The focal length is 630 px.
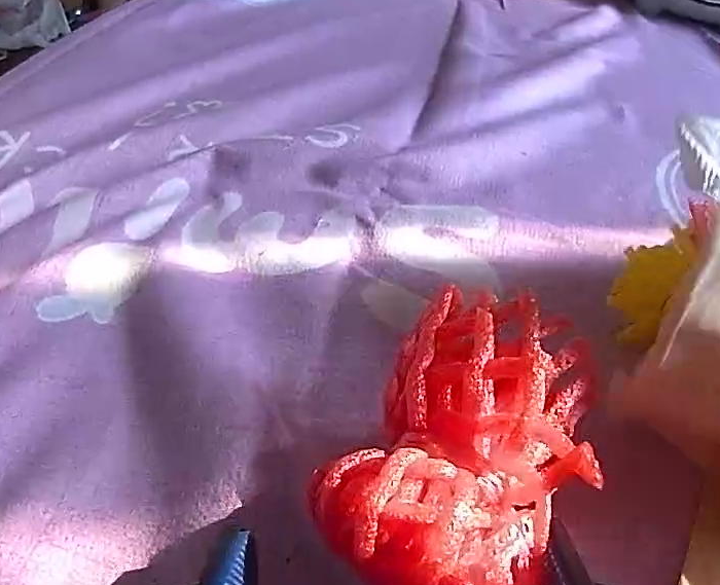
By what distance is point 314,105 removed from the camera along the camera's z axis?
30.5cm

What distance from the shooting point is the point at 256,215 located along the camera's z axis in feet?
0.745

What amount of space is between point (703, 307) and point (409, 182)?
139 millimetres

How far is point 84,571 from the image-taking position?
0.396ft

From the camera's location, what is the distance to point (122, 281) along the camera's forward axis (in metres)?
0.199

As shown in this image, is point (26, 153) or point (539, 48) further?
point (539, 48)

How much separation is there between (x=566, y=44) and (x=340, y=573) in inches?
15.57

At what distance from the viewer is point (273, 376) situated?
0.166 metres

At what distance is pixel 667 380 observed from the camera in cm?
13.2

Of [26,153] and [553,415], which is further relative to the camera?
[26,153]

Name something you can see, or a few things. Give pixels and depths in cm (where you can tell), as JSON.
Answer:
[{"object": "purple tablecloth", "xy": [85, 357], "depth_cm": 17.2}, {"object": "red foam net", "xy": [466, 470]}]

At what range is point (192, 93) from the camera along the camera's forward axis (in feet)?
1.051

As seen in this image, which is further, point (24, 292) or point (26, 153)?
point (26, 153)

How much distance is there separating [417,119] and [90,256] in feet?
0.529

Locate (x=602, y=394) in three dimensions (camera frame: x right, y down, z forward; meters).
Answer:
(0.065, 0.026, 0.160)

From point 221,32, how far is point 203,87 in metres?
0.108

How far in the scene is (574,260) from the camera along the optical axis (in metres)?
0.207

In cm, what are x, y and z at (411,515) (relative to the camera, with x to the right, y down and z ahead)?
(0.8, 3.7, 10.0)
